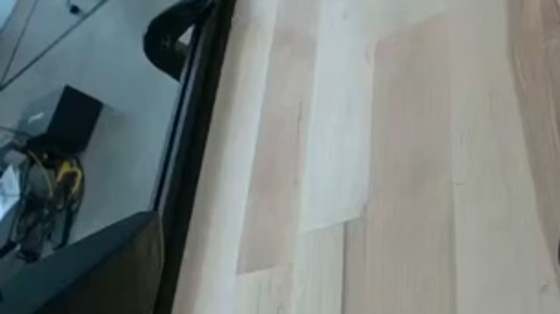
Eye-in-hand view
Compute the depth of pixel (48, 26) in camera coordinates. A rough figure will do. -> Around 471 centimeters.
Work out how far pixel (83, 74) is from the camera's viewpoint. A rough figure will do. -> About 365 centimeters from the camera.
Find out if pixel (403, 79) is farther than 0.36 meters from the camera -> nope
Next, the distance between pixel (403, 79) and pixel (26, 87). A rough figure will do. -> About 464 centimeters, straight-line.
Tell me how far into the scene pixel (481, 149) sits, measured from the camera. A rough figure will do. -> Roughly 23 centimeters.
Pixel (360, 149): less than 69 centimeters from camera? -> yep
